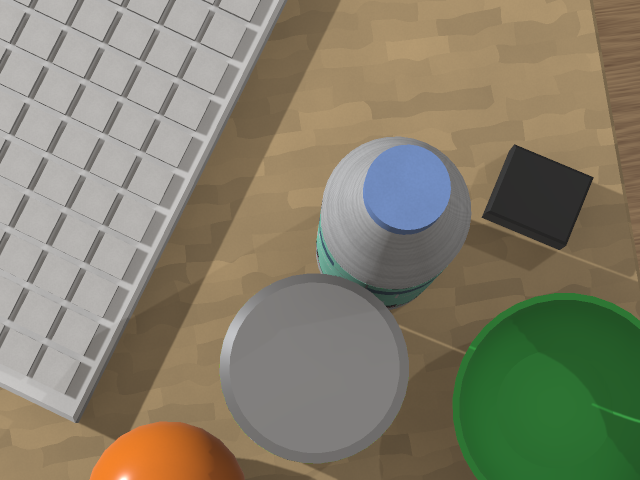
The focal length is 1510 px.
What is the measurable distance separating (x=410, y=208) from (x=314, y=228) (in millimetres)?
183

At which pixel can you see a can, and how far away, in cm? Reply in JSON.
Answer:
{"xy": [314, 368], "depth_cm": 58.3}

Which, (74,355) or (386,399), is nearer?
(386,399)

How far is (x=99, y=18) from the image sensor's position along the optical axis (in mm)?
694

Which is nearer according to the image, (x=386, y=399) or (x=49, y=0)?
(x=386, y=399)

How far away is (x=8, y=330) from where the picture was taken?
2.225 feet

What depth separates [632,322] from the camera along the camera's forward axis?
0.663 meters

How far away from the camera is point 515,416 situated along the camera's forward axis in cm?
68.8

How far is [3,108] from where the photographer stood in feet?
2.258

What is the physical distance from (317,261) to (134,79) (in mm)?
119

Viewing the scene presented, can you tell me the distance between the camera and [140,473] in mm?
624

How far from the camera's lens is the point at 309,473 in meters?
0.687

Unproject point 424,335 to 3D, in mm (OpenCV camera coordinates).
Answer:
(48, 44, 696)

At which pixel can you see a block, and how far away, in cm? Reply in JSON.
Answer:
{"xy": [537, 197], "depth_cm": 68.5}

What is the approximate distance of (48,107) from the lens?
2.269ft

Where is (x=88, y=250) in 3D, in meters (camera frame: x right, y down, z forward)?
(-0.105, 0.005, 0.681)

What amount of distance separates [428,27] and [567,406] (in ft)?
0.621

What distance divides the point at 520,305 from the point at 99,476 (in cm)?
19.6
